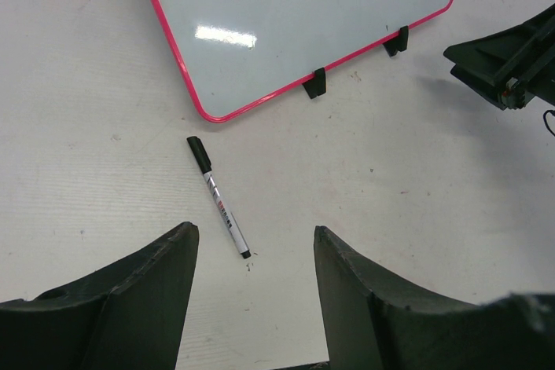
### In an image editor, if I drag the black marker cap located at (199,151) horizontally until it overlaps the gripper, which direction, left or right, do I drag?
Right

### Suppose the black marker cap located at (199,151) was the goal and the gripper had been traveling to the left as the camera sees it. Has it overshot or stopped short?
Stopped short

